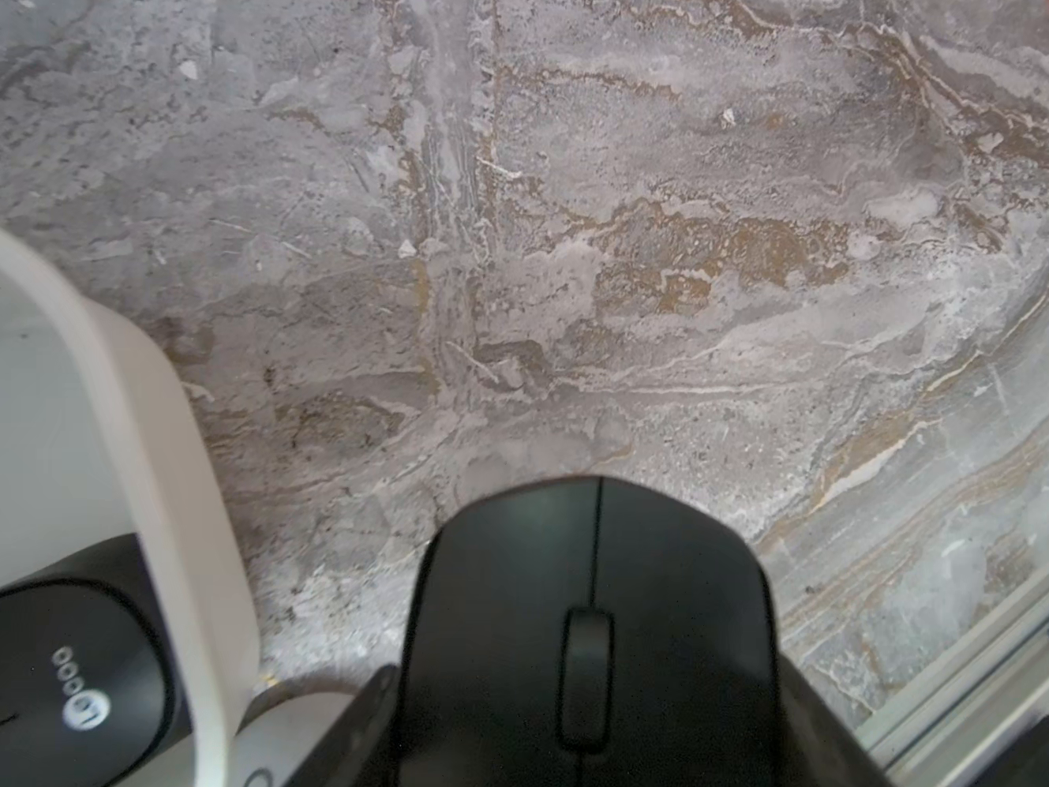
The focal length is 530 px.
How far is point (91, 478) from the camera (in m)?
0.163
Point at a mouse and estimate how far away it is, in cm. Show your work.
Pixel: (589, 706)
Edge pixels: (402, 658), (777, 658)
Apparent size = 777 - 402 = 375 px
Real size ~ 5.3 cm
Distance from the camera = focal length * real size / apparent size = 530 * 5.3 / 375 = 7.5 cm
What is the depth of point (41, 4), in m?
0.163
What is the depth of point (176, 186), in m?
0.171
